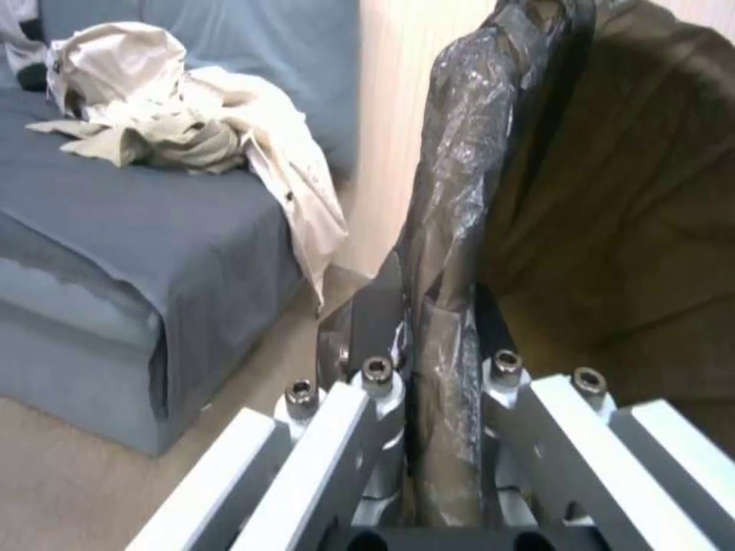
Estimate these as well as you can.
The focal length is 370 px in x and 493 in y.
Q1. I want to know how far pixel (18, 451) is from the camera.
A: 22.2 in
B: 10.2 in
A1. A

Q2. In this picture, how far from the camera is pixel (343, 206)?
A: 47.0 in
B: 84.6 in
C: 152.4 in
D: 26.1 in
A2. A

Q3. Which of pixel (347, 167) and pixel (74, 359) is the camera farther from?
A: pixel (74, 359)
B: pixel (347, 167)
A3. B

